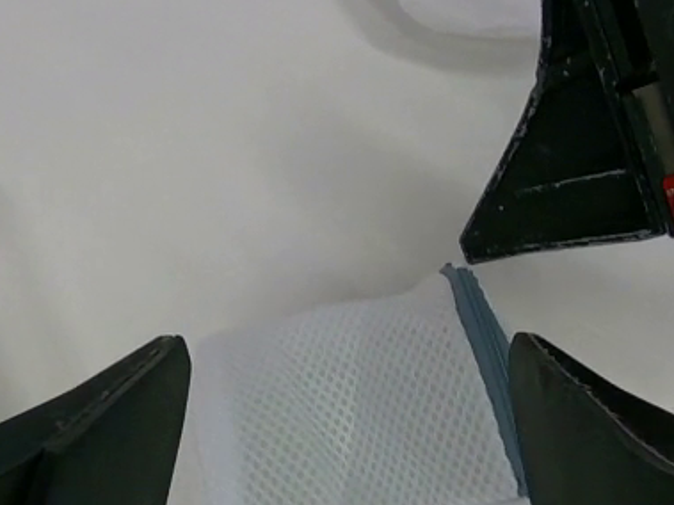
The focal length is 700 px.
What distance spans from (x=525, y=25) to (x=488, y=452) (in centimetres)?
29.2

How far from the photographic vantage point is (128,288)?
439 mm

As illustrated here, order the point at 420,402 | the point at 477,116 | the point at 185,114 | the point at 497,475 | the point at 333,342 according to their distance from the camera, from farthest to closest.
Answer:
the point at 185,114
the point at 477,116
the point at 333,342
the point at 420,402
the point at 497,475

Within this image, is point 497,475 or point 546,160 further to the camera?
point 546,160

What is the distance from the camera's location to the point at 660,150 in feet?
0.695

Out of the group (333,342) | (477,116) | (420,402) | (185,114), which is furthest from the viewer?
(185,114)

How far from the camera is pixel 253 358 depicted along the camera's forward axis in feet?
0.861

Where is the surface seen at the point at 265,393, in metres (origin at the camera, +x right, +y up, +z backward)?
(-0.026, -0.052, -0.253)

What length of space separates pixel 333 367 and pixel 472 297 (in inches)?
2.24

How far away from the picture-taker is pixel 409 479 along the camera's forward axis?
22.9 centimetres

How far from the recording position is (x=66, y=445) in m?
0.087

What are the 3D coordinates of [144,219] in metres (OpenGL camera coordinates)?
(-0.125, 0.021, -0.455)

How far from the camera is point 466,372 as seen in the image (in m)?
0.232

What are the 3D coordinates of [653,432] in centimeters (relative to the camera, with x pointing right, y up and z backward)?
(4.1, -2.3, -8.9)

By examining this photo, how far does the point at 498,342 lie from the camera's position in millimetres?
236

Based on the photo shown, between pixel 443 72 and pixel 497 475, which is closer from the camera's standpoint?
pixel 497 475

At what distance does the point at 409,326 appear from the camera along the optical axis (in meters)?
0.252

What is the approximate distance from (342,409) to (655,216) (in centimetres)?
12.4

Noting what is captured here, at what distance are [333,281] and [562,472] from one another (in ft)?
1.029

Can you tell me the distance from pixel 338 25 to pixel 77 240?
0.231 meters

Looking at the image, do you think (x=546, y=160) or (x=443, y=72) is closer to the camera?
(x=546, y=160)

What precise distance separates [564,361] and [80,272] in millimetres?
384

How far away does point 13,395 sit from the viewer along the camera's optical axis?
1.388 ft
